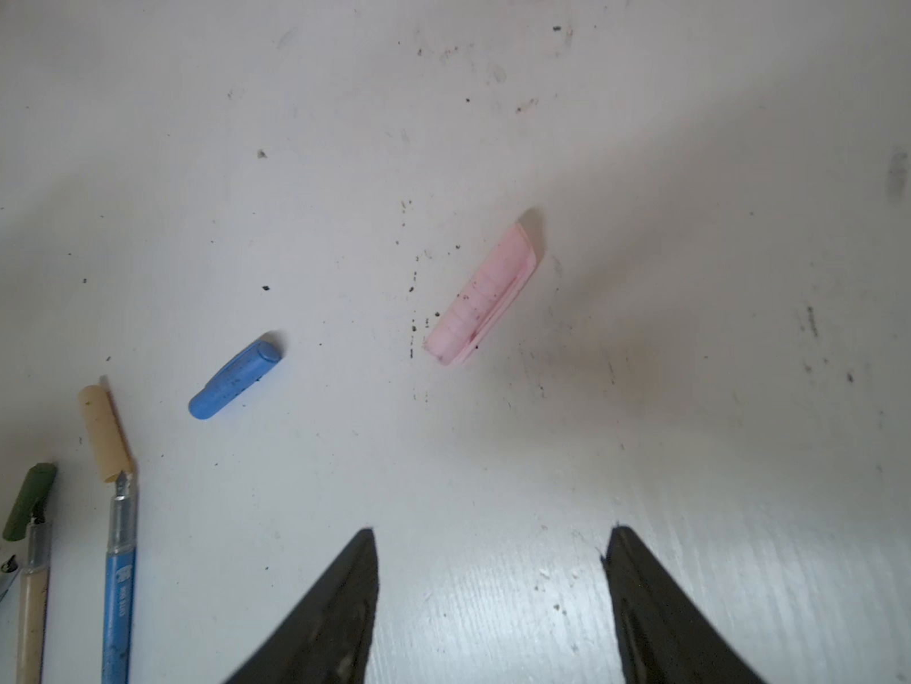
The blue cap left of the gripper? yes
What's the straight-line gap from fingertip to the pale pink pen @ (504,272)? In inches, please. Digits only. 3.6
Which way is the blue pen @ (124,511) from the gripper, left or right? left
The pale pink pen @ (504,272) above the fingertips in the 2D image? yes
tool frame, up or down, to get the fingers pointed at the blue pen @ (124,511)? down
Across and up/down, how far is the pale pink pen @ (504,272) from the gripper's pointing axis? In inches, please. right 0.3 / up 1.5
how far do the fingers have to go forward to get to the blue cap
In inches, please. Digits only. 3.9
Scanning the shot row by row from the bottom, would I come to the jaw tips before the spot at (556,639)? no
